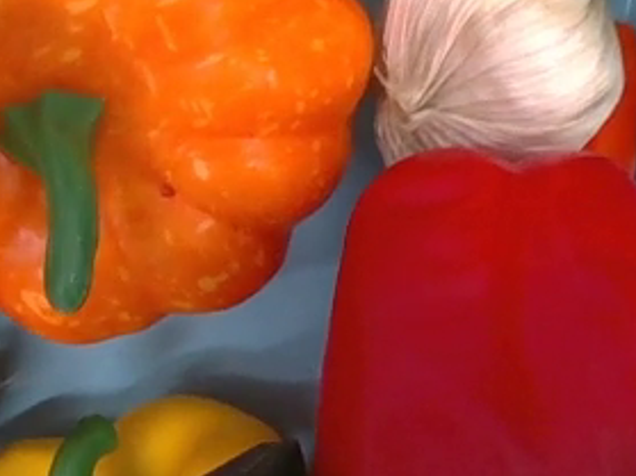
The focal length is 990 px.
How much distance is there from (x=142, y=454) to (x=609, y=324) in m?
0.105

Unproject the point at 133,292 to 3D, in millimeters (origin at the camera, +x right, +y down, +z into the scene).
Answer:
(-26, 8, 160)

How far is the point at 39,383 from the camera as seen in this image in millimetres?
216

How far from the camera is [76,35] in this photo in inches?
5.86

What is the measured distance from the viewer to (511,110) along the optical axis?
163mm

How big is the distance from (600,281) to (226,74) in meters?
0.062

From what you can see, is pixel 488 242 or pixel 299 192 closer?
pixel 488 242

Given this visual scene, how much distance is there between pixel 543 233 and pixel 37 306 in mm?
76

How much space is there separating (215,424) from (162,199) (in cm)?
6.2

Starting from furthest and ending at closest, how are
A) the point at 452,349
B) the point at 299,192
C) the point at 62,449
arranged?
the point at 62,449 → the point at 299,192 → the point at 452,349

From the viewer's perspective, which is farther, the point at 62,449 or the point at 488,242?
the point at 62,449

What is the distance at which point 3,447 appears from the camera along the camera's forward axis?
0.206 meters

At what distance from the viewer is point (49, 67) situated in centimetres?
14.9

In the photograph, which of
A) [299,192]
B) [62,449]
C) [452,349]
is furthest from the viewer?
[62,449]

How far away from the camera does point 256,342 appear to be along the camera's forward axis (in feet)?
0.710

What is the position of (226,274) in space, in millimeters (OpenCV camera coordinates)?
(-13, 6, 160)

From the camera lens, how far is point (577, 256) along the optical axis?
12.9 cm

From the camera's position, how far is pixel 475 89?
0.163 metres

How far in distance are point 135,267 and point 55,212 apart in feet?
0.067

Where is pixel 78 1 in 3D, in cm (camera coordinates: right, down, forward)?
(-3.0, -3.2, 14.7)

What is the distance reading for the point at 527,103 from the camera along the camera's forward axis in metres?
0.162
